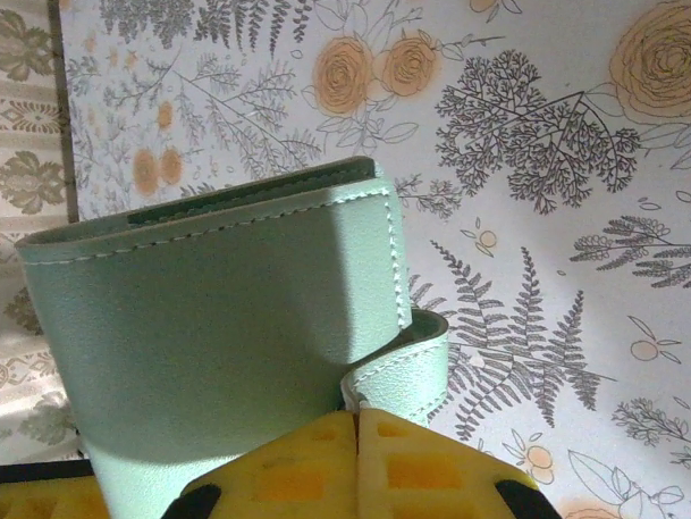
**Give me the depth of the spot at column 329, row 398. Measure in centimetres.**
9.3 centimeters

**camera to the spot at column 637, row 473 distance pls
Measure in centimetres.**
17.1 centimeters

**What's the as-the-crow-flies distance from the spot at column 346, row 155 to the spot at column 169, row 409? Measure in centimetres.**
18.1 centimeters

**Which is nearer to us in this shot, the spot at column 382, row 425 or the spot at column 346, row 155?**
the spot at column 382, row 425

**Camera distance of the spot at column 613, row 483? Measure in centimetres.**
17.6 centimeters

